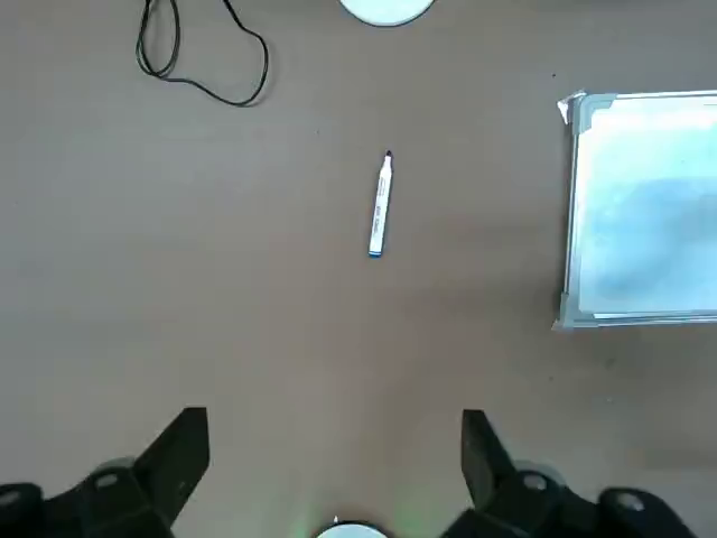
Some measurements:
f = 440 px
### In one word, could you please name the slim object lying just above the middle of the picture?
Marker

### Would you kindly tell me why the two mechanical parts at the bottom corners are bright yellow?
The two mechanical parts at the bottom corners are actually black, not bright yellow.

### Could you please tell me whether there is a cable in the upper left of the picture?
Yes, there is.

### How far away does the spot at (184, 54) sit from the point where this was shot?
539 mm

